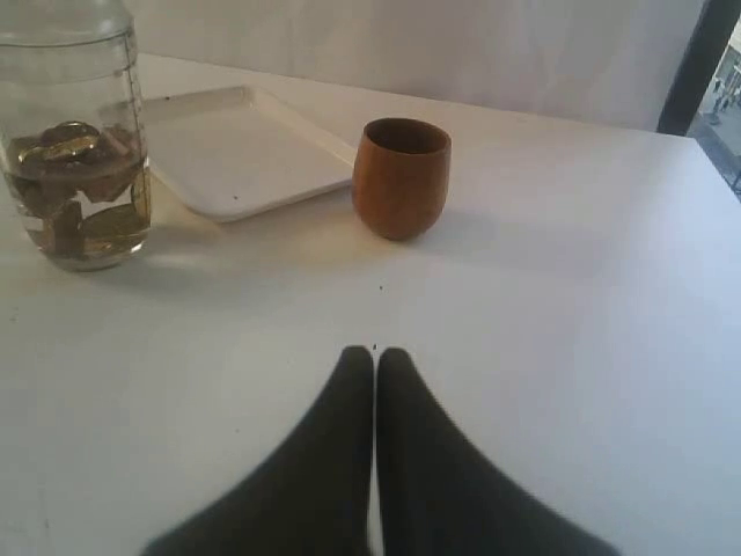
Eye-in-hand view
Is the brown wooden cup skinnier than 3 centimeters? Return a boolean.
=> False
Locate the brown wooden cup first; is the white tray at pixel x=235, y=153 on its left or right side in the image?
=> left
